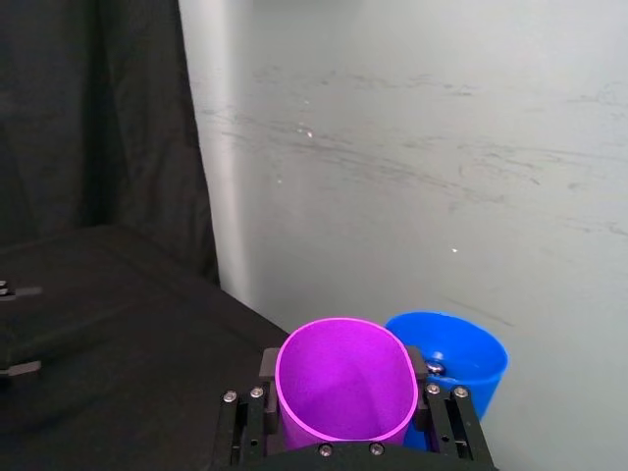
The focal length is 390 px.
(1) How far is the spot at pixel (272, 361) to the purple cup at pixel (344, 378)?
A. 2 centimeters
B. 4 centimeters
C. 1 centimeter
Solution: B.
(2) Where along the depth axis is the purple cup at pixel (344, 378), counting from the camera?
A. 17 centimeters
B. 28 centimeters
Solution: A.
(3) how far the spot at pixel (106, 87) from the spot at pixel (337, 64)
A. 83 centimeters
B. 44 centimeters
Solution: B.
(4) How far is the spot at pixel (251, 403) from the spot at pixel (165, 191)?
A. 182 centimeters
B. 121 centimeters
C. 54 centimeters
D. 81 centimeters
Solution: D.
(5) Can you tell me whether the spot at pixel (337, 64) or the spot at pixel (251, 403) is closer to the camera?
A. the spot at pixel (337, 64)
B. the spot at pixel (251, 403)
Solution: B.
